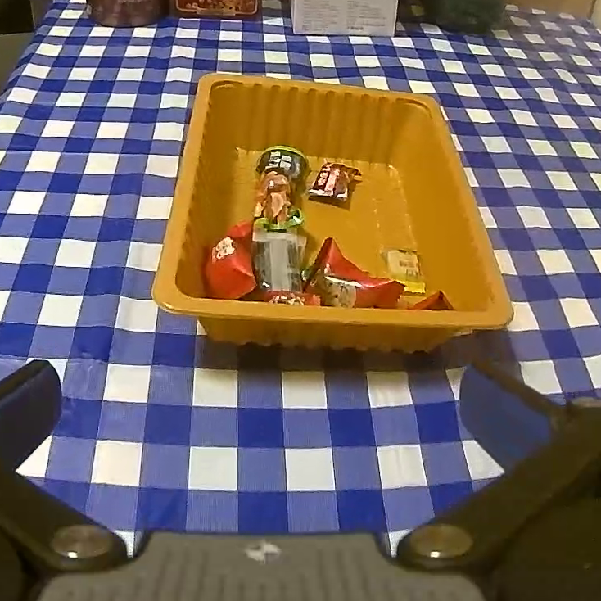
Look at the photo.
Looking at the gripper camera image, is the orange plastic tray at (411, 200) narrower than 20in?
[a] Yes [b] No
a
Pick right or left: which way should the orange plastic tray at (411, 200) move to be centred horizontally in this photo?
[a] left [b] right
a
